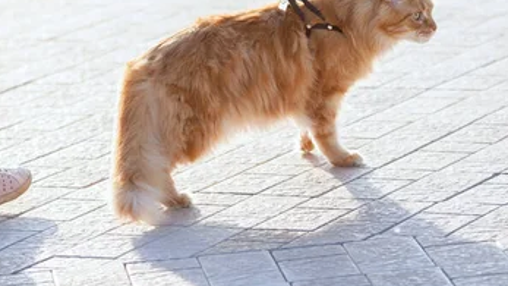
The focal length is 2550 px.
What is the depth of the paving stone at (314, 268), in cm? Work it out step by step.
Edge pixels: (282, 272), (356, 267)
True size ~ 22.6 cm
Size in the image = sqrt((356 - 282)**2 + (272 - 267)**2) = 74 px
Distance = focal length * true size / size in the image = 2550 * 22.6 / 74 = 778.8 cm
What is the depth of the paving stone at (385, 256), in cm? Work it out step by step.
Edge pixels: (346, 246), (436, 269)
True size ~ 28.7 cm
Size in the image = sqrt((436 - 346)**2 + (269 - 246)**2) = 93 px
Distance = focal length * true size / size in the image = 2550 * 28.7 / 93 = 786.9 cm
